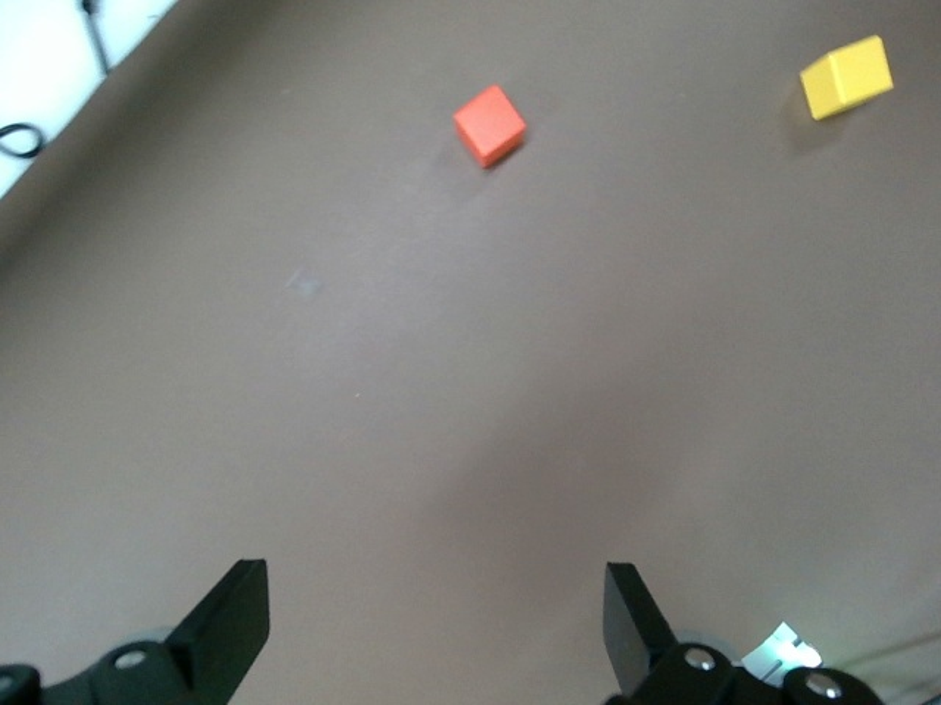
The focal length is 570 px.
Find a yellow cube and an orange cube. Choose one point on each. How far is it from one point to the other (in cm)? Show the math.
Yellow cube: pixel (850, 74), depth ≈ 53.6 cm
Orange cube: pixel (491, 128), depth ≈ 53.5 cm
Gap in the image plane ≈ 34.5 cm
Depth gap = 53.6 − 53.5 = 0.1 cm
Total distance = √(gap in the image plane² + depth gap²) = √(34.5² + 0.1²) = 34.5 cm
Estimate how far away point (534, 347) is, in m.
0.603
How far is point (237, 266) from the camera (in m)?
0.589
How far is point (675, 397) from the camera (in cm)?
61.1
